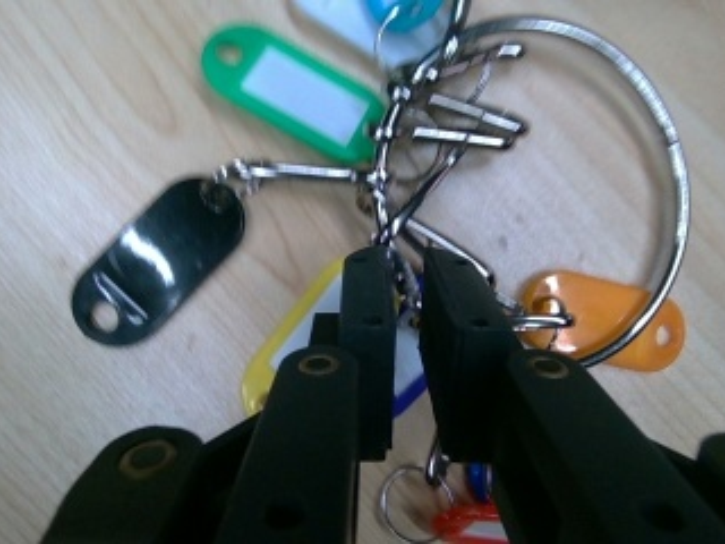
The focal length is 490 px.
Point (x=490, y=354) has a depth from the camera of 7.3cm.
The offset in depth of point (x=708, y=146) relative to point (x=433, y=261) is 4.8cm.
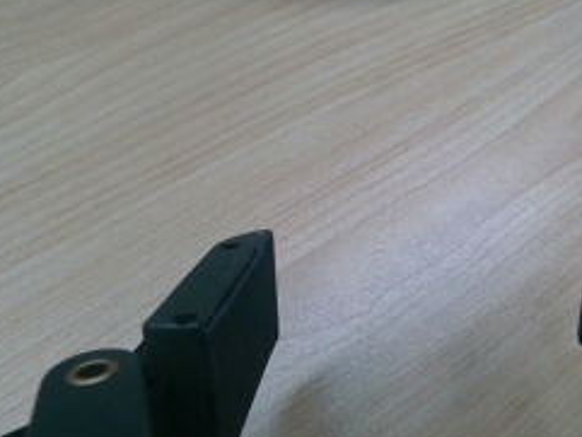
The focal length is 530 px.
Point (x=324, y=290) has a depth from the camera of 13.1cm.
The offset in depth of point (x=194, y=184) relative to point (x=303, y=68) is -2.7cm.
